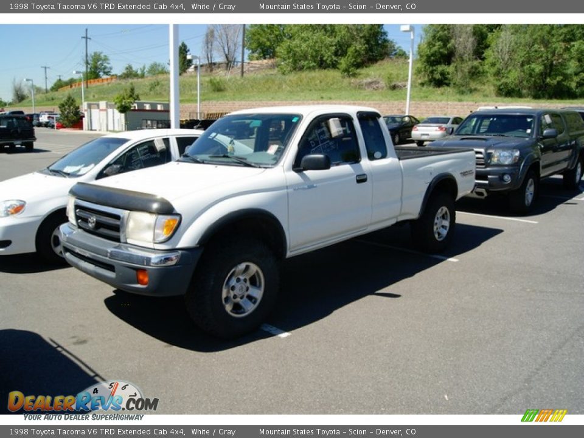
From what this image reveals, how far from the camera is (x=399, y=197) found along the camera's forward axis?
6109 millimetres

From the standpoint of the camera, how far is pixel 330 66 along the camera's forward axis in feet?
227

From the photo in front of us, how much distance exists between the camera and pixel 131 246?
13.4 feet

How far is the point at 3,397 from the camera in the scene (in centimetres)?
350

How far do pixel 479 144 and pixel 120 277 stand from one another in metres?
7.68

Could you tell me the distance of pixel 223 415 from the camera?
10.9 ft

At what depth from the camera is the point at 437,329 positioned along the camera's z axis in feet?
15.2

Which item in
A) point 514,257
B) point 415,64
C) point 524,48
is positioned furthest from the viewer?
point 415,64

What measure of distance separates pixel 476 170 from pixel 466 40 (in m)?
45.7

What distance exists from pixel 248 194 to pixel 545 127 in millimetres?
8431

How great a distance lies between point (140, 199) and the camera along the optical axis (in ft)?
13.3

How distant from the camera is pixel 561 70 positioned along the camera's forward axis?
131 feet

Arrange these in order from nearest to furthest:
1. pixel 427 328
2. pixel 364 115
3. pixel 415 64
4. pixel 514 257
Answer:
pixel 427 328, pixel 364 115, pixel 514 257, pixel 415 64

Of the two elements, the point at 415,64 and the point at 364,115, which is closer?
the point at 364,115

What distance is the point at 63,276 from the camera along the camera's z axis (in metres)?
6.11

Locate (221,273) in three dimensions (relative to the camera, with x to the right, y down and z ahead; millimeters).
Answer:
(-578, 448, 4176)

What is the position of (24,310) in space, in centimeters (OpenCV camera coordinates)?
(-267, 91, 505)

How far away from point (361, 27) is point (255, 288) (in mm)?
68425

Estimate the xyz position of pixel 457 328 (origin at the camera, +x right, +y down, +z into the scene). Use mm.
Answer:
(1510, 1004, 4637)

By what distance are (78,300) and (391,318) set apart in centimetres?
323

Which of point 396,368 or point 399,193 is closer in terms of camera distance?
point 396,368

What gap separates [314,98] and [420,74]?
12.0 m

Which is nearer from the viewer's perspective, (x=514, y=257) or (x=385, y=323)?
(x=385, y=323)
